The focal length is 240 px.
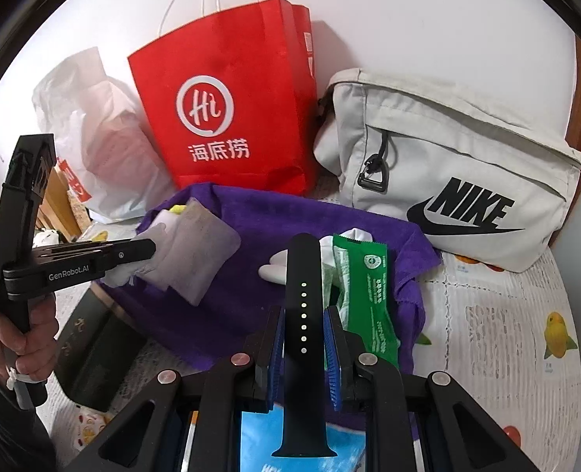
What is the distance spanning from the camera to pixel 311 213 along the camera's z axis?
0.926 ft

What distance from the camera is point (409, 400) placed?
2.20 inches

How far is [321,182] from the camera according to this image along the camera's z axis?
367mm

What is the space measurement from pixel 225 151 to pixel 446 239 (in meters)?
0.290

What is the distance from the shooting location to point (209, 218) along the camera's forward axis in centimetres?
25.8

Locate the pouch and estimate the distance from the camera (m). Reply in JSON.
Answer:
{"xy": [197, 252], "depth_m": 0.247}

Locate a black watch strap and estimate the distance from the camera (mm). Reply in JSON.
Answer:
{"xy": [303, 283], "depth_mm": 134}

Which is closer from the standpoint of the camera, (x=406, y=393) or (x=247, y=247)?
(x=406, y=393)

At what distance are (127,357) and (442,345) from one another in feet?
1.029

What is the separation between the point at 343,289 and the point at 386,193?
0.114 m

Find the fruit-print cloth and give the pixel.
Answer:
(514,318)

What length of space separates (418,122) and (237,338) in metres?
0.263

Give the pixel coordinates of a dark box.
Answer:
(91, 357)

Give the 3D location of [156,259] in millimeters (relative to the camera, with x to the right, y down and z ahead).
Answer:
(-132, 21, 209)

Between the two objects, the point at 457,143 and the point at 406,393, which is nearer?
the point at 406,393

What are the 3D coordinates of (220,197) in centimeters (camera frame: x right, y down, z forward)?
(-10.0, -5.6, 33.2)

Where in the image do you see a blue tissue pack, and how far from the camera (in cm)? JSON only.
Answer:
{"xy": [260, 455], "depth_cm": 9.3}

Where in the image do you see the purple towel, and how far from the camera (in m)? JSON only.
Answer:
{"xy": [228, 318], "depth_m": 0.219}

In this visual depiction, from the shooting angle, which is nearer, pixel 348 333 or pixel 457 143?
pixel 348 333

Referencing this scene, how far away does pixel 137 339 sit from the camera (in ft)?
0.654

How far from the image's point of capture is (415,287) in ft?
0.600

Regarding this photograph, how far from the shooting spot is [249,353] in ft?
0.254

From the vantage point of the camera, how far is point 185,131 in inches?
11.34
